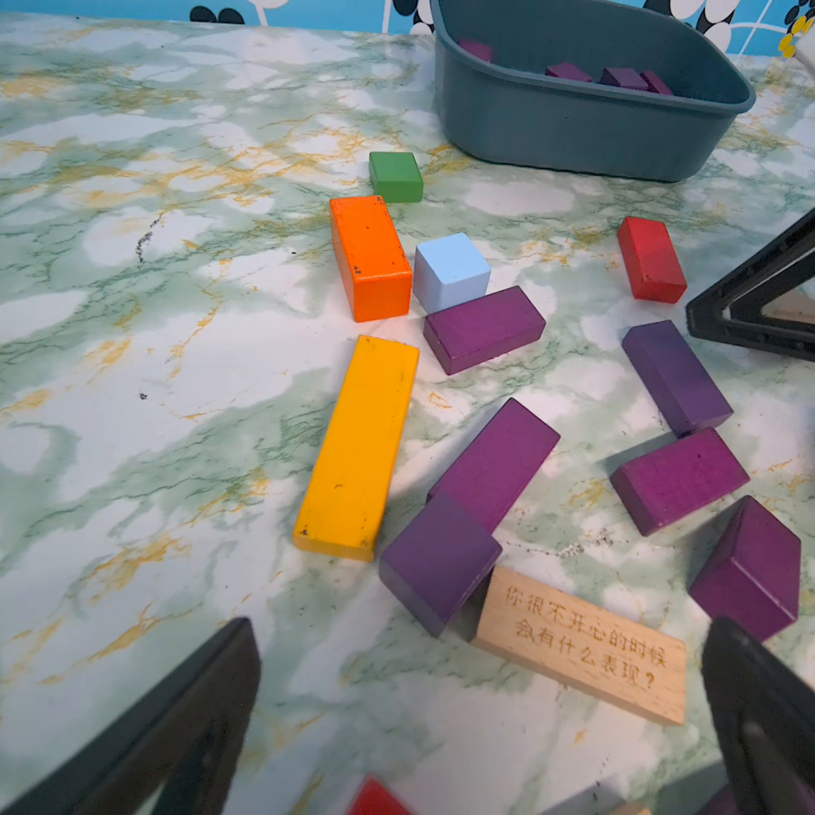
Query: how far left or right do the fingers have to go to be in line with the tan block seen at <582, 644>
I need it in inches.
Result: right by 1.5 inches
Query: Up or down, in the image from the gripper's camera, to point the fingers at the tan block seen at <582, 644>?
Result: down
